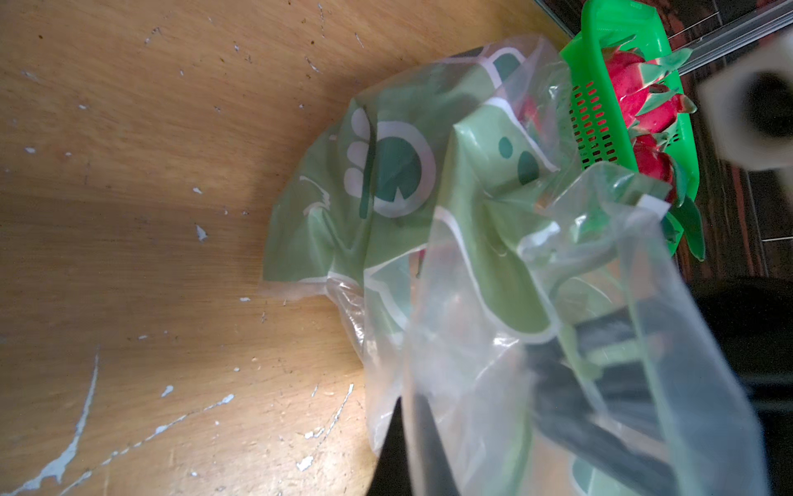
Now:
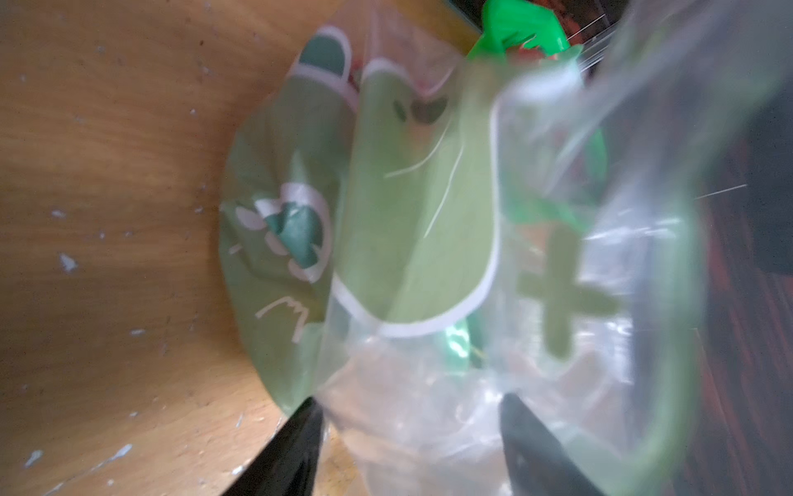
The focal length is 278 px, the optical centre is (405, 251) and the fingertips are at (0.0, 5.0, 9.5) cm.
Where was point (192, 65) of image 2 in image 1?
[304, 63]
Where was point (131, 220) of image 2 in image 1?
[248, 201]
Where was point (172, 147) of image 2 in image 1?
[281, 138]
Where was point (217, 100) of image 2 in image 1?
[320, 96]
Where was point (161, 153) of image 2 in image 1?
[273, 144]
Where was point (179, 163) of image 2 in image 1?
[286, 152]
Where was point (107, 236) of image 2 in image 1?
[229, 213]
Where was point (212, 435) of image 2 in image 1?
[292, 399]
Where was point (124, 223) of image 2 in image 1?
[242, 203]
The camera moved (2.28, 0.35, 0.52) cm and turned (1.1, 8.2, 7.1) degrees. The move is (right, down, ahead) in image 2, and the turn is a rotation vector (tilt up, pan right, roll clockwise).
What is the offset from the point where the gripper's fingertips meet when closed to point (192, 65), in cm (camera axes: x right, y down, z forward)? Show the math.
In image 1: (304, 63)
Lens distortion: small
With the camera's turn undone = (304, 63) rotated by (-1.1, -8.2, -7.1) degrees = (234, 75)
Disparity in x = 234 - 192 = 42 px
Pixels from centre = 234 - 405 = -171 px
Depth = (focal length * move right - pixels from centre * move ahead) / disparity = (278 * 2.28 - (-171) * 0.52) / 42 = (633.84 - (-88.92)) / 42 = 722.76 / 42 = 17.2 cm
Right of the camera: about -13.3 cm
Down from the camera: about -10.8 cm
Offset = (right, down, depth) - fingertips = (-13.3, -10.8, 17.2) - (0.0, 5.0, 9.5) = (-13.3, -15.8, 7.7) cm
Between the fingers? no
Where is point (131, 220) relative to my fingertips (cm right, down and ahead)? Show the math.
In image 1: (248, 201)
Lens distortion: small
With the camera's turn undone = (248, 201) rotated by (-1.1, -8.2, -7.1) degrees = (186, 226)
Disparity in x = 186 - 131 = 55 px
Pixels from centre = 186 - 405 = -219 px
Depth = (focal length * move right - pixels from centre * move ahead) / disparity = (278 * 2.28 - (-219) * 0.52) / 55 = (633.84 - (-113.88)) / 55 = 747.72 / 55 = 13.6 cm
Right of the camera: about -13.5 cm
Down from the camera: about -1.4 cm
Offset = (right, down, depth) - fingertips = (-13.5, -1.4, 13.6) - (0.0, 5.0, 9.5) = (-13.5, -6.4, 4.1) cm
Between the fingers? no
